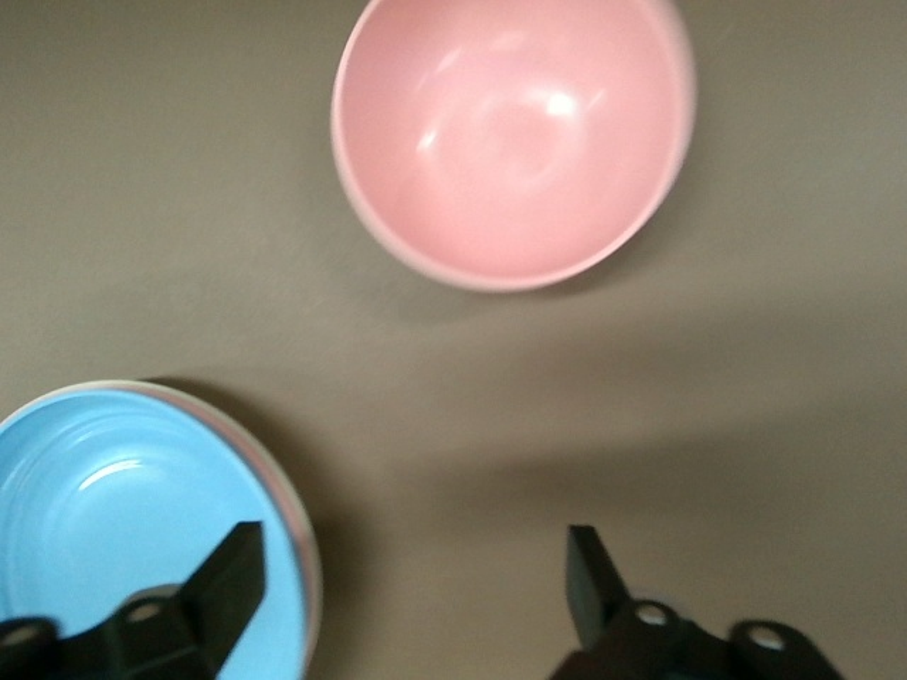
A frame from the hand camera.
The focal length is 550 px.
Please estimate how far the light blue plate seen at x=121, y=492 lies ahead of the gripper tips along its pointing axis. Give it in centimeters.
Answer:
~12.4 centimeters.
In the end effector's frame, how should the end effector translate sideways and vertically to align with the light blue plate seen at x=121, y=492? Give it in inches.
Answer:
6.6 inches left, 1.4 inches down.
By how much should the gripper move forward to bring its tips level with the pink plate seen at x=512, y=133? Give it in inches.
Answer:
~4.3 inches.
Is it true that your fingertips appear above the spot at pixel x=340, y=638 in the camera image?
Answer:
Yes.
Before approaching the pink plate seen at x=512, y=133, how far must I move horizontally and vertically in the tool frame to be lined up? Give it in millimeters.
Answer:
38 millimeters right, 146 millimeters up.
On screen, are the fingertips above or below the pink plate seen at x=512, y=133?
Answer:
Below.
